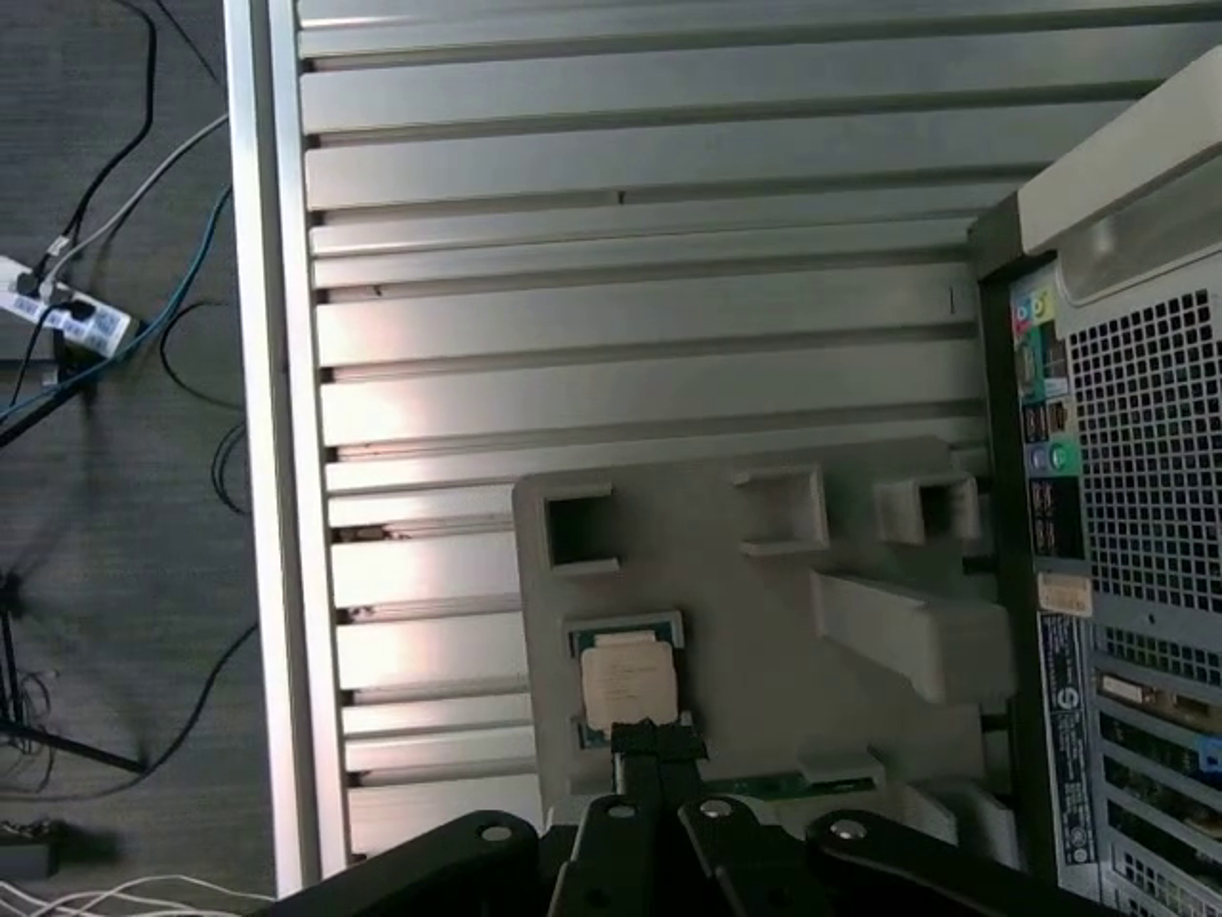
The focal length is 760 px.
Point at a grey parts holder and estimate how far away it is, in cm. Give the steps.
Pixel: (715, 539)
Edges: (733, 461), (762, 775)
Apparent size = √((762 − 733)² + (775 − 461)²) = 315 px
Actual size ≈ 15.3 cm
Distance from the camera = focal length × actual size / apparent size = 760 × 15.3 / 315 = 36.9 cm
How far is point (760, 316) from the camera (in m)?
0.379
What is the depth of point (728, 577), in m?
0.368
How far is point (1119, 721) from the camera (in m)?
0.330
